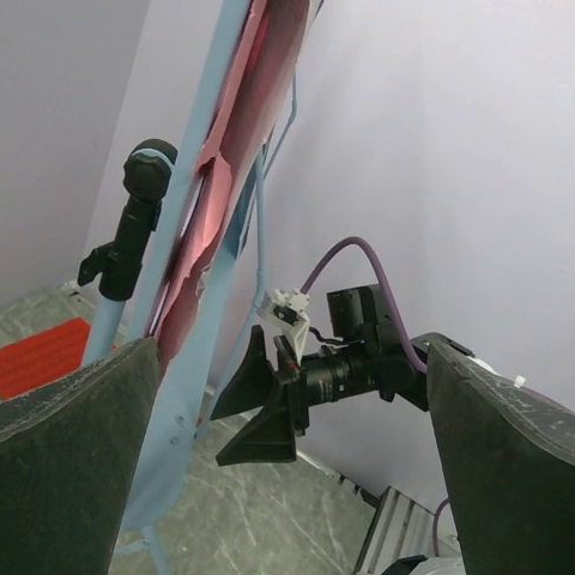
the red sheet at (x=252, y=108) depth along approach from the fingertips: 4.0 cm
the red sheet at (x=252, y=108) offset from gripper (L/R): 1.0 cm left
